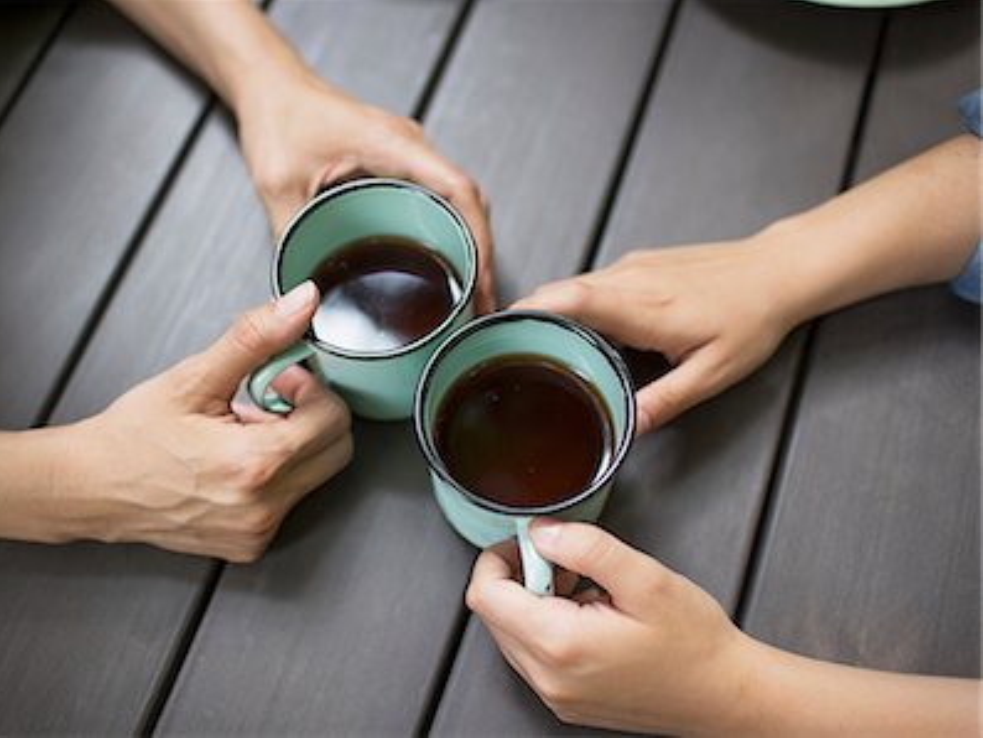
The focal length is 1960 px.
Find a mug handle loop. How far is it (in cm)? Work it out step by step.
Pixel: (533, 563)
Endpoints: (518, 518), (545, 595)
Span in pixels = sqrt((545 - 518)^2 + (595 - 518)^2) = 82 px
Physical span ≈ 3.0 cm
Distance from the camera = focal length * physical span / span in pixels = 1960 * 3.0 / 82 = 71.7 cm
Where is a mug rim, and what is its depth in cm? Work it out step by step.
Pixel: (523, 318)
Endpoints: (414, 414), (635, 404)
Span in pixels = sqrt((635 - 414)^2 + (414 - 404)^2) = 221 px
Physical span ≈ 8.2 cm
Distance from the camera = focal length * physical span / span in pixels = 1960 * 8.2 / 221 = 72.7 cm
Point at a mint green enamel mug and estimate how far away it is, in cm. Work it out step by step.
Pixel: (523, 342)
Endpoints: (526, 585), (538, 313)
Span in pixels = sqrt((538 - 526)^2 + (585 - 313)^2) = 272 px
Physical span ≈ 10.5 cm
Distance from the camera = focal length * physical span / span in pixels = 1960 * 10.5 / 272 = 75.7 cm
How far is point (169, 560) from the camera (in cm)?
81.7
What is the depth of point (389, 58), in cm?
93.2
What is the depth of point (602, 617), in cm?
73.1
